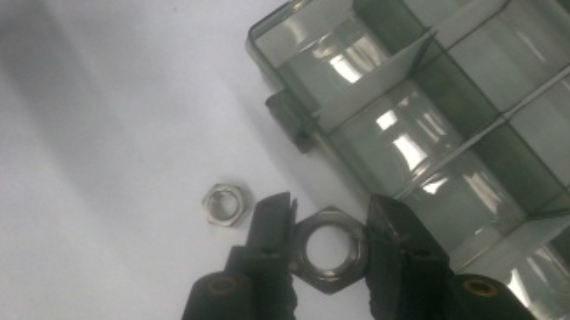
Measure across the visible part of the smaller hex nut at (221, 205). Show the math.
Physical size: about 2.1 cm
Opposite edges: (203, 205), (245, 205)
Size in pixels = 245 - 203 = 42 px
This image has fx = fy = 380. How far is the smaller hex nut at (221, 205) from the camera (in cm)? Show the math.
Depth = focal length * physical size / size in pixels = 380 * 2.1 / 42 = 19.0 cm
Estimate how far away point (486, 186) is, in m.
0.19
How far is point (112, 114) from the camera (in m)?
0.21
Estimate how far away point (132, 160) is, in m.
0.20
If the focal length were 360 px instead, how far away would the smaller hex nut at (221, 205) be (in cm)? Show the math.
Depth = focal length * physical size / size in pixels = 360 * 2.1 / 42 = 18.0 cm
